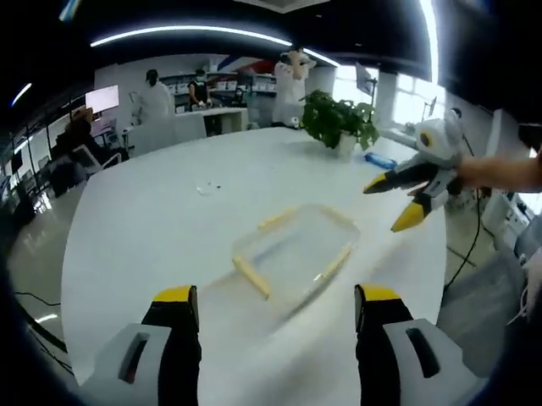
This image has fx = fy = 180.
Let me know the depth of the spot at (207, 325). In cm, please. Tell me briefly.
In this image, the depth of the spot at (207, 325) is roughly 18.1 centimeters.

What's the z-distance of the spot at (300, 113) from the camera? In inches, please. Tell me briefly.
Seen from the camera, the spot at (300, 113) lies at a depth of 50.5 inches.

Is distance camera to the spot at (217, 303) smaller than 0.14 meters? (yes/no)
no

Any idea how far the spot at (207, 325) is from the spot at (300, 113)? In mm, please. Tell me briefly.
As the crow flies, the spot at (207, 325) to the spot at (300, 113) is 1426 millimeters.

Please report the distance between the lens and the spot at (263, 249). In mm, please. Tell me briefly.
From where the picture was taken, the spot at (263, 249) is about 304 millimeters away.

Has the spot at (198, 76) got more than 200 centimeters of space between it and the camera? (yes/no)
yes

